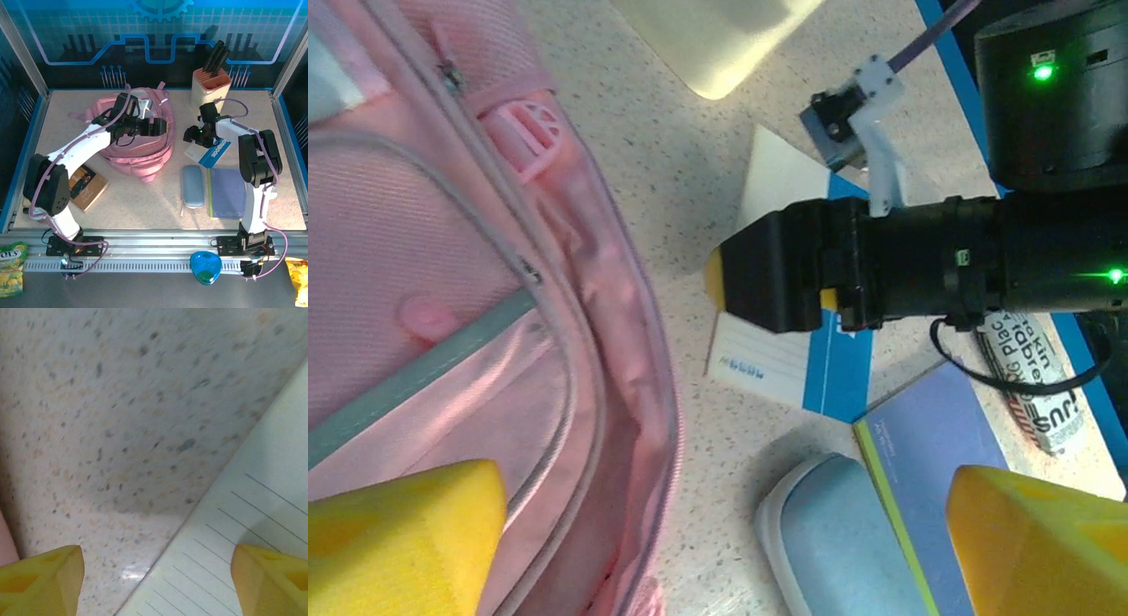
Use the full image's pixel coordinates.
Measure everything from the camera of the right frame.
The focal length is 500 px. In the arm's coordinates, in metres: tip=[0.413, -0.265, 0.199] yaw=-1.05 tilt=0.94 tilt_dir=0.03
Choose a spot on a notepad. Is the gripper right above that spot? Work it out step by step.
Notepad: pixel (782, 366)
Going straight down, the gripper lands at: (551, 481)
Error right in the image ≈ 0.160 m
Error up in the image ≈ 0.073 m
Image right, in the arm's axes = (cos(yaw), sin(yaw)) = (cos(-1.05), sin(-1.05)) = (0.498, -0.867)
Image up, in the arm's axes = (-sin(yaw), cos(yaw)) = (0.867, 0.498)
Move = error right · image right + error up · image up = 0.160 · (0.498, -0.867) + 0.073 · (0.867, 0.498) = (0.143, -0.102) m
New position = tip + move = (0.413, -0.265) + (0.143, -0.102) = (0.556, -0.367) m
Distance to move = √(0.143² + (-0.102)²) = 0.176 m
Lined up (within 0.02 m)? 0.176 ≥ 0.02, so no
